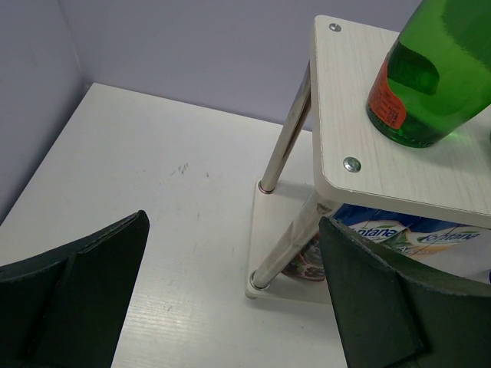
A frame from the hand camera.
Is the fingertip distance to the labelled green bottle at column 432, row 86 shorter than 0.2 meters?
yes
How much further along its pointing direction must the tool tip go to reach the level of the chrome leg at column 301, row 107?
8.4 inches
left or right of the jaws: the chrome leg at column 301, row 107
right
